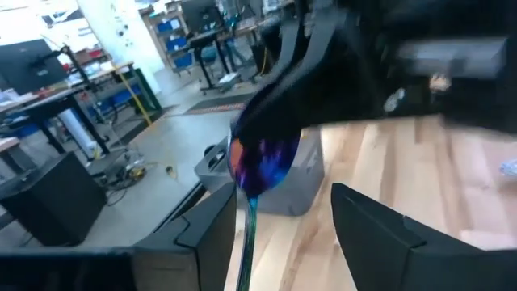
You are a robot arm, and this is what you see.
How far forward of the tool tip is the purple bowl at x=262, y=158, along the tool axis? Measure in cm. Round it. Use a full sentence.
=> Depth-wise, along the approach, the purple bowl at x=262, y=158 lies in front of the fingers by 4 cm.
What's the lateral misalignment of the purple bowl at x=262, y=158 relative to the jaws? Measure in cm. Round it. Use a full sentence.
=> Laterally, the purple bowl at x=262, y=158 lies away from the gripper tips by 1 cm left.
